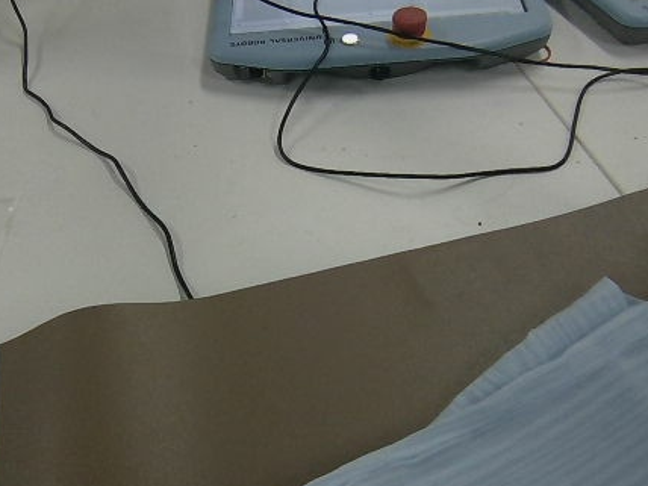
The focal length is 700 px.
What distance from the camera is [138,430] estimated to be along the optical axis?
283 mm

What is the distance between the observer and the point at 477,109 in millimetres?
597

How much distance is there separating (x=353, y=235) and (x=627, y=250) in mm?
203

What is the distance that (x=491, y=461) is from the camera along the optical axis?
10.62 inches

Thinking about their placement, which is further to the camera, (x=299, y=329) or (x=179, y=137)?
(x=179, y=137)

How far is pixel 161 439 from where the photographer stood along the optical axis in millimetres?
280

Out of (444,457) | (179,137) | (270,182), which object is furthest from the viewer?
(179,137)

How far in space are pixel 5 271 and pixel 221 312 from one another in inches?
9.65

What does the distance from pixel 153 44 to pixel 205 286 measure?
1.052 ft

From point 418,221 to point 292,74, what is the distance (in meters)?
0.210

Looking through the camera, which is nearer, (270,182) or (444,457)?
(444,457)

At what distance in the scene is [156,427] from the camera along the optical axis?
0.284 metres

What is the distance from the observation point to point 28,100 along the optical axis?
636 mm

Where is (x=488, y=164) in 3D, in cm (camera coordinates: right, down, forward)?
(12.5, -6.0, 55.1)

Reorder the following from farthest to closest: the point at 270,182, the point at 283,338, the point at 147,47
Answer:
1. the point at 147,47
2. the point at 270,182
3. the point at 283,338

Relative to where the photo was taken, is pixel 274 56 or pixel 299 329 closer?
pixel 299 329

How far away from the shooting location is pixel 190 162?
1.862ft

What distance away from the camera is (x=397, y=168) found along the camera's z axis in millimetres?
551

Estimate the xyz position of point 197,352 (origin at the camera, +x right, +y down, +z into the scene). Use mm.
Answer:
(-56, 48, 309)

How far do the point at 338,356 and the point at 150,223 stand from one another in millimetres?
263

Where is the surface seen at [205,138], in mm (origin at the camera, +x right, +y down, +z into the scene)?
(-98, -86, 587)

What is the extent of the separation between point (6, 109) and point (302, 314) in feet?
1.437

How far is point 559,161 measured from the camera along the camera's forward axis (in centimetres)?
54.8
